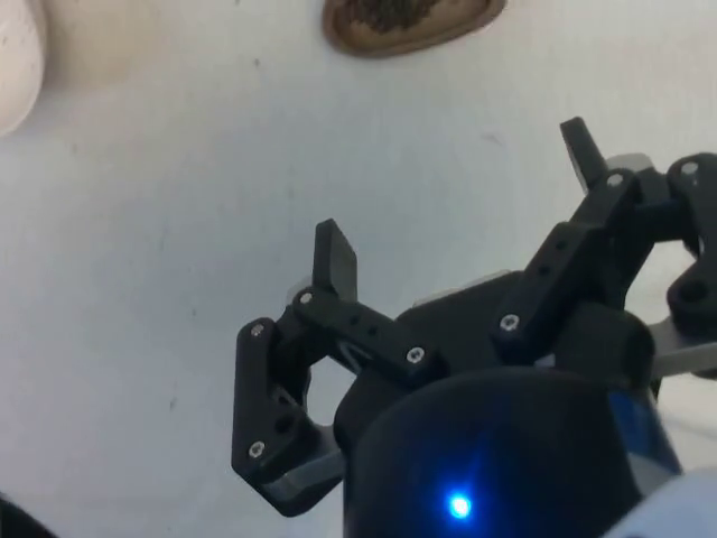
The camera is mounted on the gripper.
quick check: the spot at (212,109) or the spot at (10,410) closer to cam? Answer in JSON. Answer: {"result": "spot at (212,109)"}
